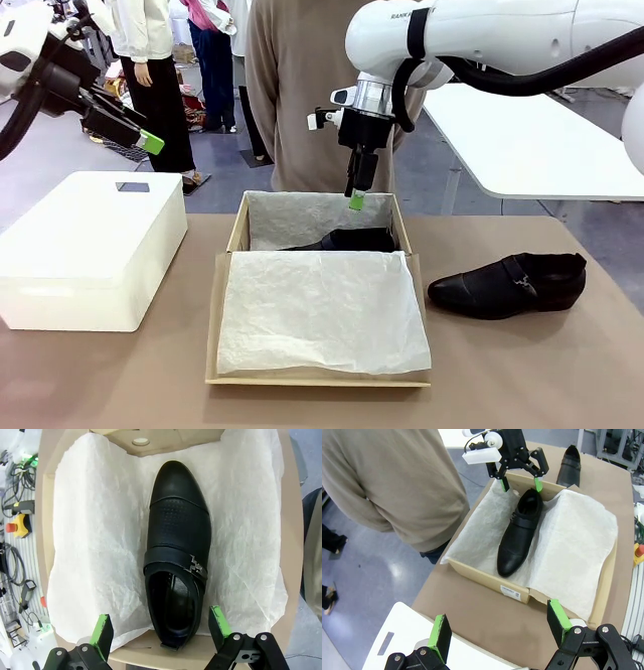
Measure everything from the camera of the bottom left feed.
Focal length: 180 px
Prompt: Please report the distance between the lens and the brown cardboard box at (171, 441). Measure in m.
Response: 0.252 m

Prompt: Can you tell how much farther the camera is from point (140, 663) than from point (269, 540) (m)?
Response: 0.061 m

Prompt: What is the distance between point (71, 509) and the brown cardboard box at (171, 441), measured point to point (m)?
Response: 0.184 m

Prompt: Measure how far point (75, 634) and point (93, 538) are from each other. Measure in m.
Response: 0.164 m

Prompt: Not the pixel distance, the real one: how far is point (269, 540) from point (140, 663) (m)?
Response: 0.220 m

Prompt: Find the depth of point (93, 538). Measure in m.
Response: 0.212 m

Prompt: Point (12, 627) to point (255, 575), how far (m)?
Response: 3.078 m

